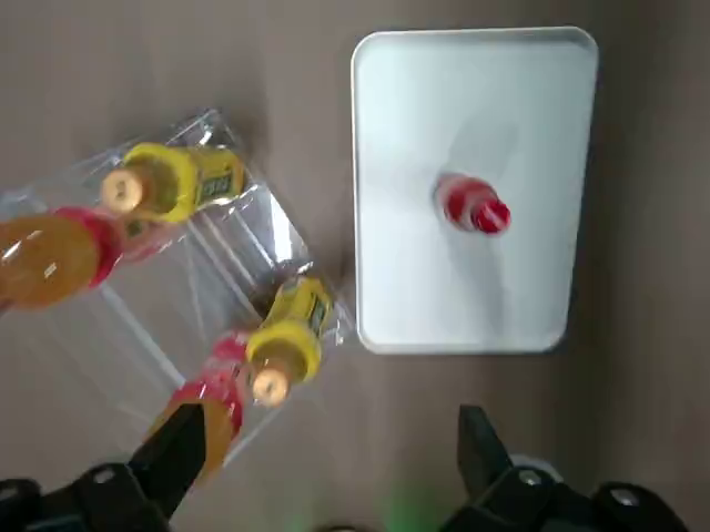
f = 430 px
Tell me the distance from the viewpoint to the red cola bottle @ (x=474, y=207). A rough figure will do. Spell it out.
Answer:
thirty-six centimetres
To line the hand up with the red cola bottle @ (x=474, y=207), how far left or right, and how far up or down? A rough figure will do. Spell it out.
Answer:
ten centimetres to the right, eight centimetres up
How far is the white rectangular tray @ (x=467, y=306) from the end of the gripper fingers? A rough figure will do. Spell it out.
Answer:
forty-three centimetres
